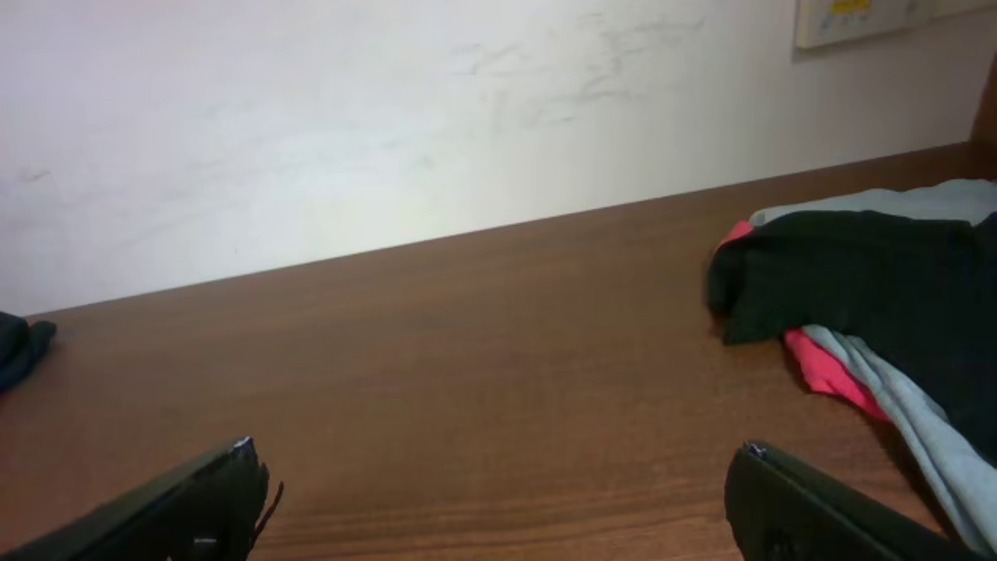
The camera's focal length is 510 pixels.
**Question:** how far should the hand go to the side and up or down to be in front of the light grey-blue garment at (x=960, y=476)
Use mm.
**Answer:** right: 214 millimetres; down: 107 millimetres

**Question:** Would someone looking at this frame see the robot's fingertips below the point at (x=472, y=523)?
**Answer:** nope

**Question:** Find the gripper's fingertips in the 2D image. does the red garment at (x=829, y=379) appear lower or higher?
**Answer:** higher

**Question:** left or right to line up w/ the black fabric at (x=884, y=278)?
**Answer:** right

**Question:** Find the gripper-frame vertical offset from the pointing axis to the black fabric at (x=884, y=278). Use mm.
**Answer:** down: 69 millimetres

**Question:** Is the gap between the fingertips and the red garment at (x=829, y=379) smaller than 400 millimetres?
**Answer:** yep

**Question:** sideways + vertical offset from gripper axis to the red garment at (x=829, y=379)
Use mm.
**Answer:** right: 202 millimetres; down: 110 millimetres

